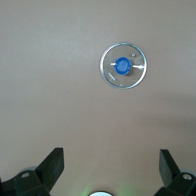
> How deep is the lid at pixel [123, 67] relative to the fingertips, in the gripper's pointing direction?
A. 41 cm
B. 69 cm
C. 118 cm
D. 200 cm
A. 41 cm
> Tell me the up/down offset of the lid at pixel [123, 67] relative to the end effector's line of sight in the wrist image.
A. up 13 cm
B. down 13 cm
A. up 13 cm
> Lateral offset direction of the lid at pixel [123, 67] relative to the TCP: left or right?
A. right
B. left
A. right
